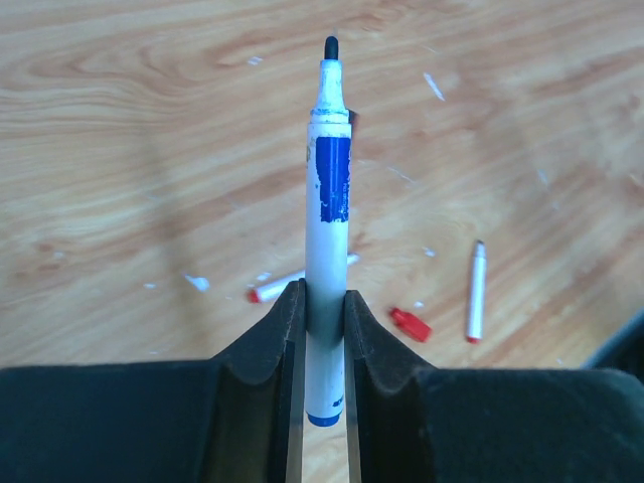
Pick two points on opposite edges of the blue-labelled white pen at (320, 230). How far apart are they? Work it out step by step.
Physical span ~ 1.4 cm
Edge pixels: (306, 230), (347, 231)
Span in pixels = sqrt((347 - 306)**2 + (231 - 230)**2) = 41 px
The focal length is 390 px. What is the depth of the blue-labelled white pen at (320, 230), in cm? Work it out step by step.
Depth = focal length * physical span / span in pixels = 390 * 1.4 / 41 = 13.3 cm
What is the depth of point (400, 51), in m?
0.329
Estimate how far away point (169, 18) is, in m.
0.257
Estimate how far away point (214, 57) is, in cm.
26.6
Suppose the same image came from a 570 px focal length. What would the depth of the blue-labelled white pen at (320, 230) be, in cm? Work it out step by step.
Depth = focal length * physical span / span in pixels = 570 * 1.4 / 41 = 19.5 cm
